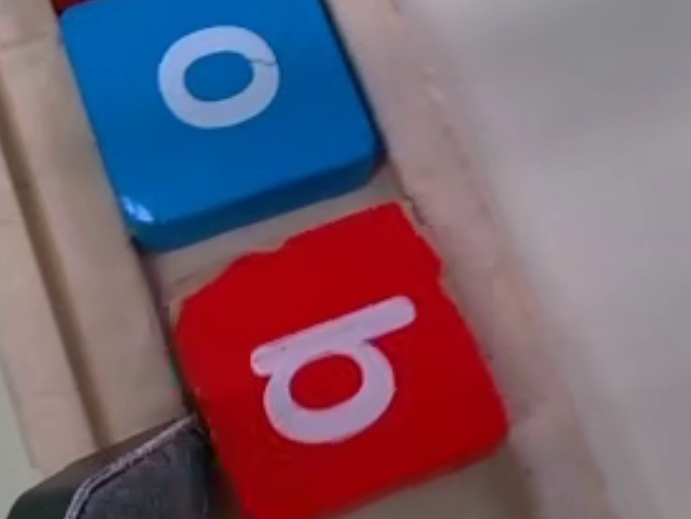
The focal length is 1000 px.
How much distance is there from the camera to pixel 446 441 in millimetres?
105

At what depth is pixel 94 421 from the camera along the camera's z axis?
0.363 ft

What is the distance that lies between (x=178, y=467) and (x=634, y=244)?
2.41 inches

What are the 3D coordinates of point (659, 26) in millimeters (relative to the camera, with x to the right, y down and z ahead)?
(41, -30, 131)

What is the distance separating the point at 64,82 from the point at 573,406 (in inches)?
2.81

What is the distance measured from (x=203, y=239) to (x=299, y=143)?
0.052 feet

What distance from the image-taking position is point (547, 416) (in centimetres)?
11.2

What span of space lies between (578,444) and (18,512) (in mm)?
62

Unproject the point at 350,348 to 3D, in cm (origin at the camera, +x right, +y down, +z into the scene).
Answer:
(0.1, 1.0, 10.8)

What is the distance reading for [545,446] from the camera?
0.111 m

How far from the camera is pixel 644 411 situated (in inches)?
4.55

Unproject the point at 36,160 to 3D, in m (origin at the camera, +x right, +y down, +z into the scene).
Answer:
(-0.036, -0.011, 0.120)

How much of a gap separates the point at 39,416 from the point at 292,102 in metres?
0.046

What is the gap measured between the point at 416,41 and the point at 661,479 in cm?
6.2

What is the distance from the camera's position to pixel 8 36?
125 mm

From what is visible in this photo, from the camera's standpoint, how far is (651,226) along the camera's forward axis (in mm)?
122

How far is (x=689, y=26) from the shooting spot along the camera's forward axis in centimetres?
13.1

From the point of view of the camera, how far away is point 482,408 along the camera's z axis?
106 millimetres
